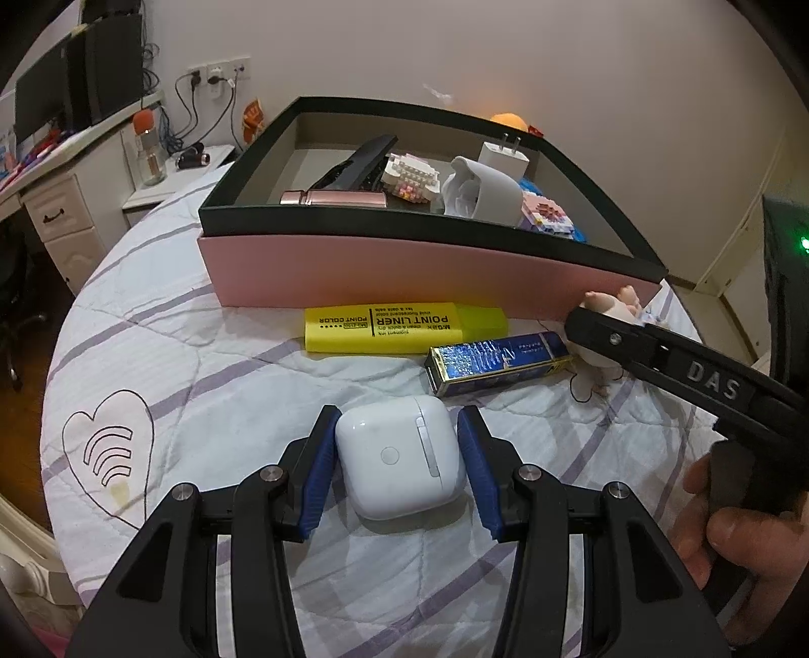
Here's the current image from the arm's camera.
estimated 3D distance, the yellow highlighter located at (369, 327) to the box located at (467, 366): 4.8 cm
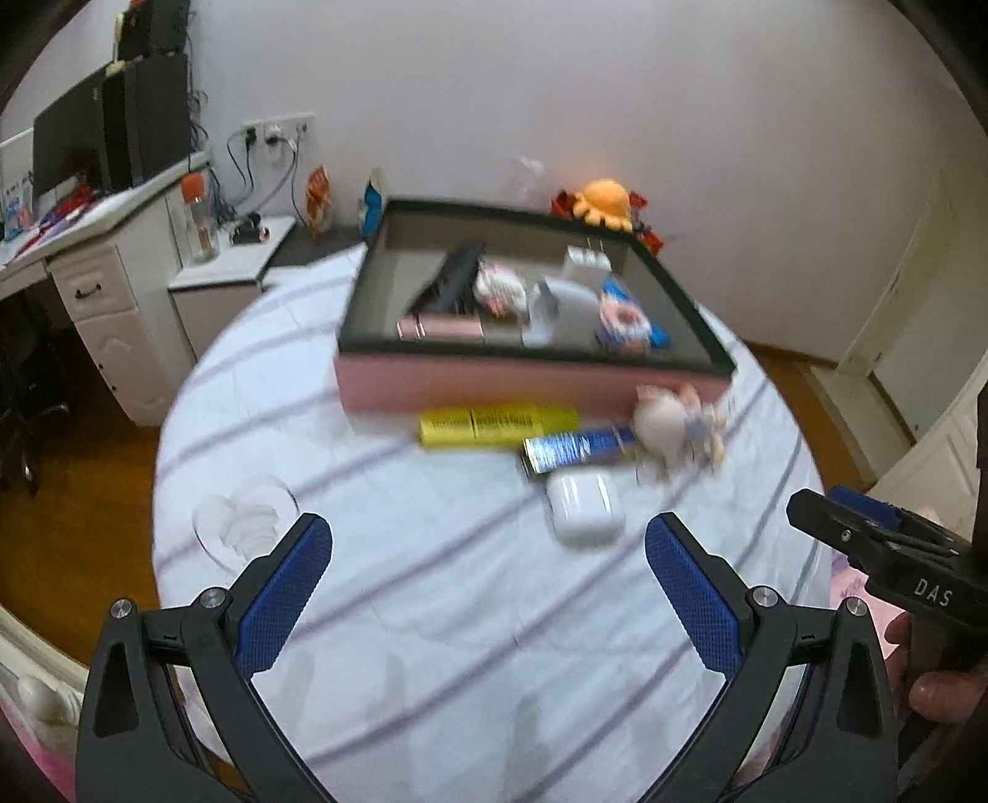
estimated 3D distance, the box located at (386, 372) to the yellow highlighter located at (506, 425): 7.8 cm
